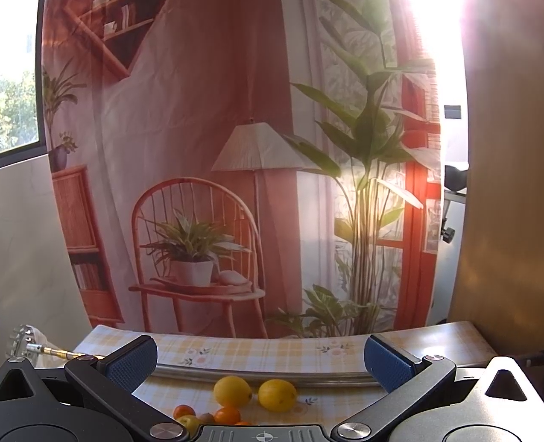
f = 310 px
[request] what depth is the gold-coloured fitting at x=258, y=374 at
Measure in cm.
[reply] 49.6 cm
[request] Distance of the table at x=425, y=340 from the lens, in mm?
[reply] 577 mm
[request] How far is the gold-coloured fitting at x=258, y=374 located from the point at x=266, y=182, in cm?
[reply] 48.9 cm
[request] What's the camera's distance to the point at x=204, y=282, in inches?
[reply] 37.2 in
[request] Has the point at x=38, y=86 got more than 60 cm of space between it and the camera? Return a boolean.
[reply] true
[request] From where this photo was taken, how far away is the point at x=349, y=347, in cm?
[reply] 59.2 cm
